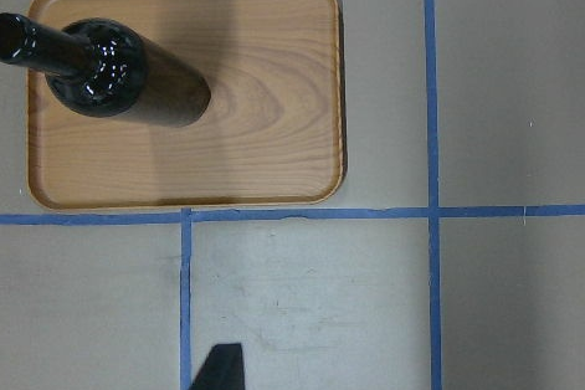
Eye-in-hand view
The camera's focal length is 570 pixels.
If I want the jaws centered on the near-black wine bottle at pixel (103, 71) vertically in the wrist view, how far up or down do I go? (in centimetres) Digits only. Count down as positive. -8.5
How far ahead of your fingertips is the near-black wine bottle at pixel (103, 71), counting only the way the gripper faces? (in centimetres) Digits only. 23.9
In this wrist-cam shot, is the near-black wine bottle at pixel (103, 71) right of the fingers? No.
